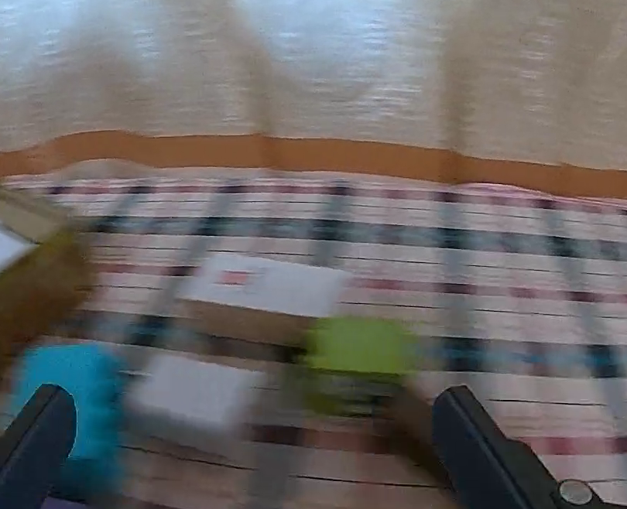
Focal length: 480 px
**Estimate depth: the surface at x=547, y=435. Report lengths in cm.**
The surface at x=547, y=435 sits about 18.6 centimeters away.

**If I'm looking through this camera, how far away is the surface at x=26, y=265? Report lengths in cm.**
The camera is 21.9 centimeters from the surface at x=26, y=265.

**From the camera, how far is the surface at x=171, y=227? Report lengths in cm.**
Close to 33.5 centimeters.

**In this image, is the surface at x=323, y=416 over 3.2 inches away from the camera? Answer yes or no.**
Yes

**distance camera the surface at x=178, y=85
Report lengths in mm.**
I'd estimate 354 millimeters.

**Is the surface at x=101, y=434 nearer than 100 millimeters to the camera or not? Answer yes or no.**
No

